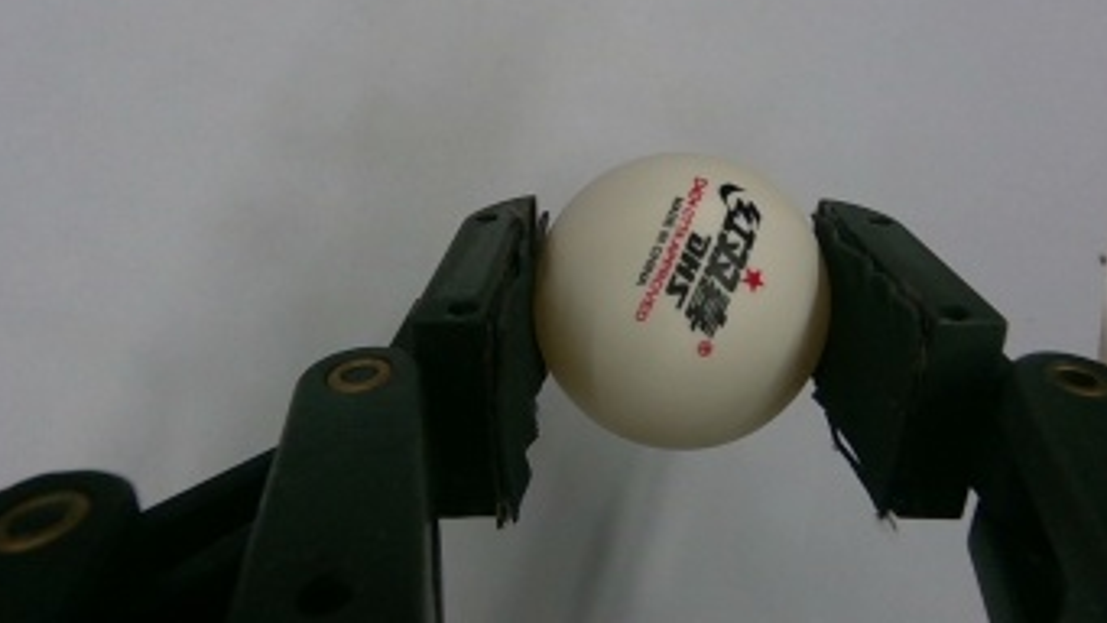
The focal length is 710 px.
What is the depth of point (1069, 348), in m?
0.17
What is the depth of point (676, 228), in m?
0.07
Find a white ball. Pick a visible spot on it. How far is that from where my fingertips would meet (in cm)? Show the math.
Where the fingertips would meet: at (674, 274), depth ≈ 11.2 cm
White ball: at (680, 287), depth ≈ 7.1 cm
Ahead = object depth − fingertip depth = 7.1 − 11.2 = -4.1 cm
Right of the fingertips ≈ -0.3 cm
Down from the fingertips ≈ -0.1 cm
Total distance = √(ahead² + right² + down²) = √((-4.1)² + (-0.3)² + (-0.1)²) = 4.1 cm
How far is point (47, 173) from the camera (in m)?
0.16
